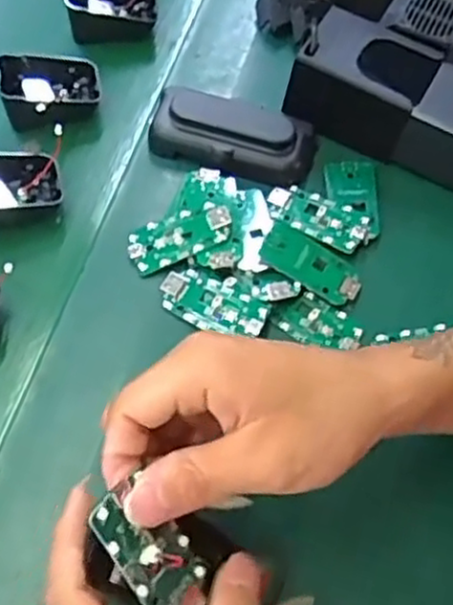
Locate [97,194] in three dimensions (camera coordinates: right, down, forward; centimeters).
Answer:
(-8.8, -7.4, 47.9)

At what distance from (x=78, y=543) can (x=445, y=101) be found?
1.091 feet

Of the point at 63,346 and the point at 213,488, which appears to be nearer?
the point at 213,488

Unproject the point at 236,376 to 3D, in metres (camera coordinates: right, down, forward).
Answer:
(0.004, 0.029, 0.281)

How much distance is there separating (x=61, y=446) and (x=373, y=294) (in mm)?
201

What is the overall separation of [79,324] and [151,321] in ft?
0.136

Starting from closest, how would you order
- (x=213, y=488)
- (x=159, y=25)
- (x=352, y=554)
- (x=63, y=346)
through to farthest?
(x=213, y=488) → (x=352, y=554) → (x=63, y=346) → (x=159, y=25)

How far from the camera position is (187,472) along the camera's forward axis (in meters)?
0.278

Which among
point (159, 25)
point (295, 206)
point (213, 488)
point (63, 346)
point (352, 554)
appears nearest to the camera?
point (213, 488)

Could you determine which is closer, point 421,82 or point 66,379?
point 66,379

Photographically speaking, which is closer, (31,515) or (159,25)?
(31,515)

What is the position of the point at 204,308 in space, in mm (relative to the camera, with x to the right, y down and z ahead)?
(-14, 3, 416)

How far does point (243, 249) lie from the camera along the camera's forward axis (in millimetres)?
429

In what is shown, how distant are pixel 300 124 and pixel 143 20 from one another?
16.4 cm

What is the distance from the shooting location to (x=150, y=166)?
473 mm

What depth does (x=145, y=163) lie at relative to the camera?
47.3cm

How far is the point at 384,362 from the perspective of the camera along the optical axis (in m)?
0.314

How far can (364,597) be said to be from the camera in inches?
13.76

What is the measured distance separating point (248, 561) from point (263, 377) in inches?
3.31

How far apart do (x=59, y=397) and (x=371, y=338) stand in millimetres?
181

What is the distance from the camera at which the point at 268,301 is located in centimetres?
41.7

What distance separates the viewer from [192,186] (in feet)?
1.483

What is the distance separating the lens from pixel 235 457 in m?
0.278
